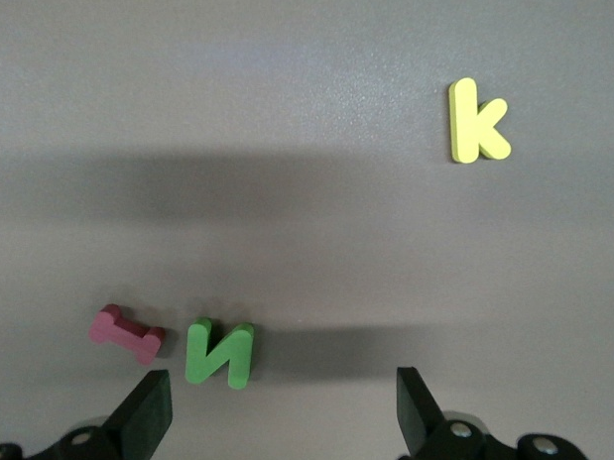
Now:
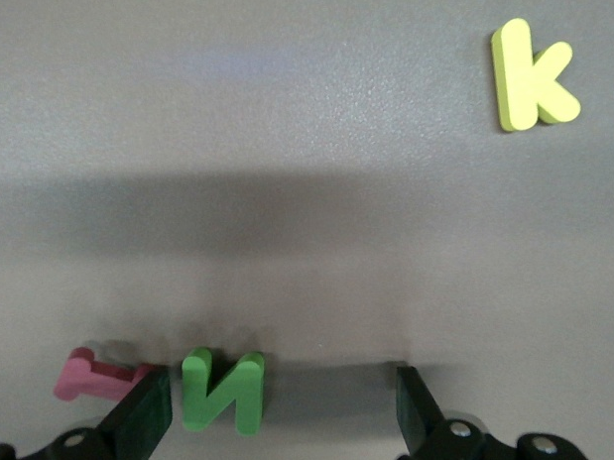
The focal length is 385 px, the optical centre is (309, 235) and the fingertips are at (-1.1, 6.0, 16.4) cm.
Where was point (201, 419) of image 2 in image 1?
[201, 374]
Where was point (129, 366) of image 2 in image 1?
[144, 324]
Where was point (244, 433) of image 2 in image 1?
[235, 387]
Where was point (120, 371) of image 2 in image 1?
[137, 328]
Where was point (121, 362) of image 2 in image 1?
[138, 318]
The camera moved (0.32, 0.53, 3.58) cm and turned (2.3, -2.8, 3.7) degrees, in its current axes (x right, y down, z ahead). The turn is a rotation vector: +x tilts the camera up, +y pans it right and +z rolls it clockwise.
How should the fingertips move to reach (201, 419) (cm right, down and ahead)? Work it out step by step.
In image 1: (201, 374)
Lens distortion: small
Without the rotation = (201, 374) rotated by (-2.3, 2.8, -3.7) degrees = (229, 396)
Parallax in x = 229 - 201 = 28 px
Pixels from centre = 229 - 309 = -80 px
Depth = (focal length * move right - pixels from centre * move ahead) / parallax = (385 * 0.32 - (-80) * 3.58) / 28 = (123.2 - (-286.4)) / 28 = 409.6 / 28 = 14.6 cm
Right of the camera = (x - centre x) * depth / focal length = (201 - 309) * 14.6 / 385 = -4.1 cm
Down from the camera = (y - centre y) * depth / focal length = (419 - 235) * 14.6 / 385 = 7.0 cm
Offset = (right, down, depth) - fingertips = (-4.1, 7.0, 14.6) - (-1.1, 6.0, 16.4) = (-3.0, 1.0, -1.8) cm
Is that point where the fingertips would close? maybe
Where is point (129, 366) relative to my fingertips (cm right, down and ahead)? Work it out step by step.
In image 1: (144, 324)
Lens distortion: small
Without the rotation = (144, 324) rotated by (-2.3, 2.8, -3.7) degrees = (171, 348)
Parallax in x = 171 - 129 = 42 px
Pixels from centre = 171 - 309 = -138 px
Depth = (focal length * move right - pixels from centre * move ahead) / parallax = (385 * 0.32 - (-138) * 3.58) / 42 = (123.2 - (-494.04)) / 42 = 617.24 / 42 = 14.7 cm
Right of the camera = (x - centre x) * depth / focal length = (129 - 309) * 14.7 / 385 = -6.9 cm
Down from the camera = (y - centre y) * depth / focal length = (366 - 235) * 14.7 / 385 = 5.0 cm
Offset = (right, down, depth) - fingertips = (-6.9, 5.0, 14.7) - (-1.1, 6.0, 16.4) = (-5.8, -1.0, -1.7) cm
Is that point where the fingertips would close? no
